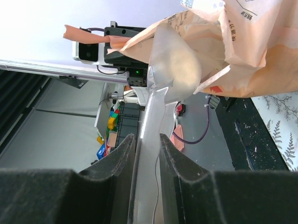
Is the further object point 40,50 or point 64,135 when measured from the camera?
point 64,135

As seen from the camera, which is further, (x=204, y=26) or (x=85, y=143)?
(x=85, y=143)

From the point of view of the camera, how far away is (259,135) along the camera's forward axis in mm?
331

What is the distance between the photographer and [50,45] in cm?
77.7

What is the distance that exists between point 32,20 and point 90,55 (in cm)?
57.0

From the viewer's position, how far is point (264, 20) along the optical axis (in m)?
0.163

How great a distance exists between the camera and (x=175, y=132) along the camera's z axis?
918 mm

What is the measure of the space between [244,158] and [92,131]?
3.011 metres

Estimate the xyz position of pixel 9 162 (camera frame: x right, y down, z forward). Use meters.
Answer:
(-2.021, 0.704, 2.625)

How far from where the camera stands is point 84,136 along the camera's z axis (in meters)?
3.046

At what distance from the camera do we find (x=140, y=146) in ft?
0.449

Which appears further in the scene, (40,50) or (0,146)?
(0,146)

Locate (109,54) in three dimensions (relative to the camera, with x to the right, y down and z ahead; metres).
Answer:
(-0.070, -0.105, 0.322)

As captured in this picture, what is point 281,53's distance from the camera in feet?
0.608

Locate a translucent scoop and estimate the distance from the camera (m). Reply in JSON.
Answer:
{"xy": [151, 121], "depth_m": 0.149}

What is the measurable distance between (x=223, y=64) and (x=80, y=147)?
300.8 centimetres

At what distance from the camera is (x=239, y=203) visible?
3.0 cm

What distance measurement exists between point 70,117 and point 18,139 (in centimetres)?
84.4
